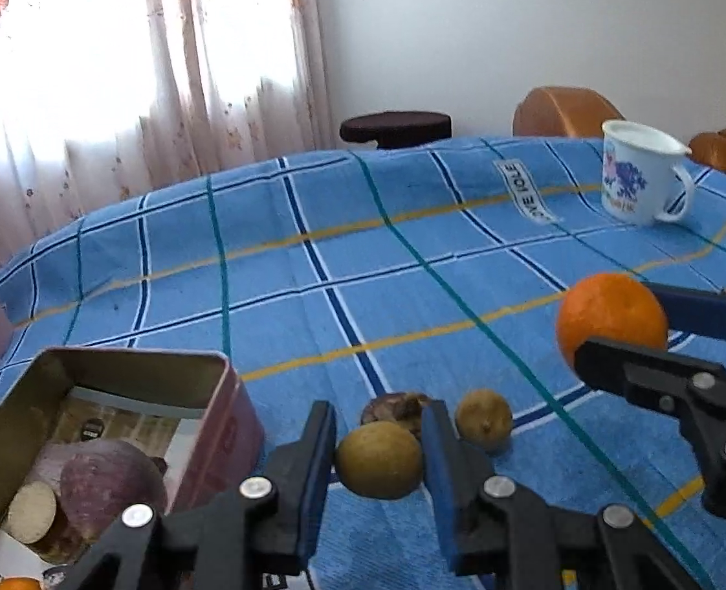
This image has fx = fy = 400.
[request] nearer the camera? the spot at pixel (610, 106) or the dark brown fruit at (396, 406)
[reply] the dark brown fruit at (396, 406)
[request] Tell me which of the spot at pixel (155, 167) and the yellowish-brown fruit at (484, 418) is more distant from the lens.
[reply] the spot at pixel (155, 167)
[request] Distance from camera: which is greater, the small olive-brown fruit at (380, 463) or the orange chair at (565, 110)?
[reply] the orange chair
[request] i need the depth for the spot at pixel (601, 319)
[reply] 11.7 centimeters
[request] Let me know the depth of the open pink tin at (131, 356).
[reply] 17.8 centimeters
